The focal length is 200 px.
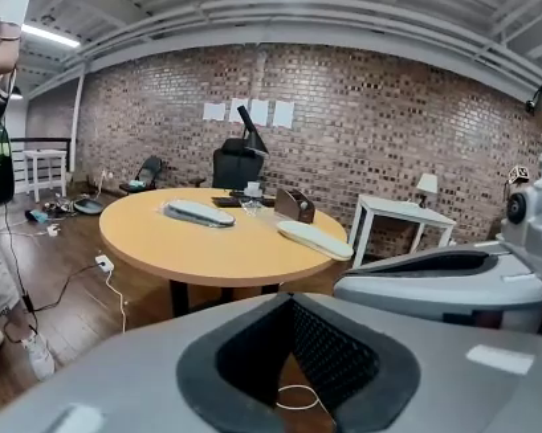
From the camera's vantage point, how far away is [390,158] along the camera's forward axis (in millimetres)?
1841

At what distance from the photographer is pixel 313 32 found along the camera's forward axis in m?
1.673

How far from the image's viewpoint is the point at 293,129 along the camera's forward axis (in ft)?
6.680

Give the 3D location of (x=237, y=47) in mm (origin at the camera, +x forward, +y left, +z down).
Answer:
(1937, 443, -2047)

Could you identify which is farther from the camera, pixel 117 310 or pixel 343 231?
pixel 117 310

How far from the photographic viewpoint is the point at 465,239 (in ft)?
5.861

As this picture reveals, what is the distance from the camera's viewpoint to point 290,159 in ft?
6.979

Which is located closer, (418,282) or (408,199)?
(418,282)

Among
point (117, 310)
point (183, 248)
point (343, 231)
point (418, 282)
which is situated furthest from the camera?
point (117, 310)

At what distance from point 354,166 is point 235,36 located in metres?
2.163

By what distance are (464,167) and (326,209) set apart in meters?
1.693

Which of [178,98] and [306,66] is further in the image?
[178,98]

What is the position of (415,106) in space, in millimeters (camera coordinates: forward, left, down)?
(1624, -1532, -1156)

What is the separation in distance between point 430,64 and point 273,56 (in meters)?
1.793

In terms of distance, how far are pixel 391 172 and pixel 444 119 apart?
88.3cm

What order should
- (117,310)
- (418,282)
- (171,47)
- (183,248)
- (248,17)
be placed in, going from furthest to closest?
(171,47), (248,17), (117,310), (183,248), (418,282)

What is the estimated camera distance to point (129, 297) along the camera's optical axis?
120.8 cm

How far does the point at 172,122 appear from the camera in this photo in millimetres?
2396

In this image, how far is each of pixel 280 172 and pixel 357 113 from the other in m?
1.065

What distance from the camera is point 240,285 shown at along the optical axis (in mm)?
414

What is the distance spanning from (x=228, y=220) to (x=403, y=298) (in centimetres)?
64.1

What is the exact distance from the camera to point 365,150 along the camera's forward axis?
1.893m

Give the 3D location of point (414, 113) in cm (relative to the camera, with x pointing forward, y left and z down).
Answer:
(164.7, -151.5, -108.3)
